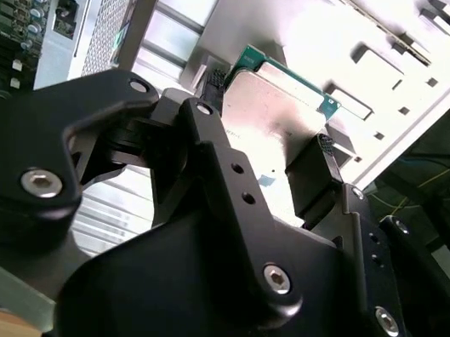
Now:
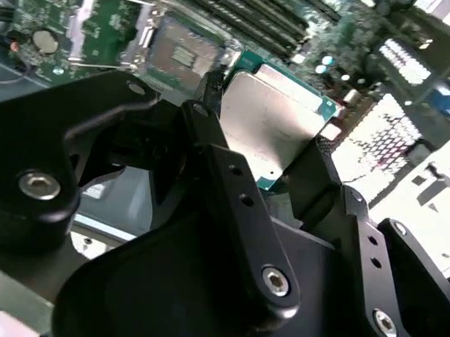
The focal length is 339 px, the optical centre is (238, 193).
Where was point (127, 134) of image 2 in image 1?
on the gripper
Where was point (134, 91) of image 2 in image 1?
on the gripper
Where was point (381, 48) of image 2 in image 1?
out of view
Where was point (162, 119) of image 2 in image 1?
on the gripper
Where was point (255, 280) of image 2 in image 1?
on the gripper
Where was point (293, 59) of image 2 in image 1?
out of view
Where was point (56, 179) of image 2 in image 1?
on the gripper
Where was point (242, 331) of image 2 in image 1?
on the gripper
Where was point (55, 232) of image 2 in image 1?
on the gripper
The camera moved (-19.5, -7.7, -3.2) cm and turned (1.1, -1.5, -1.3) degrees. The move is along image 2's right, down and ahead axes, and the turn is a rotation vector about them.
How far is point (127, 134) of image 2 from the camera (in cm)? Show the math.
Match in image 1: it moves with the camera, so can't triangulate
Estimated depth ≈ 10.5 cm
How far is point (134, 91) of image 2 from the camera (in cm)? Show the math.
Match in image 1: it moves with the camera, so can't triangulate
Estimated depth ≈ 10.4 cm
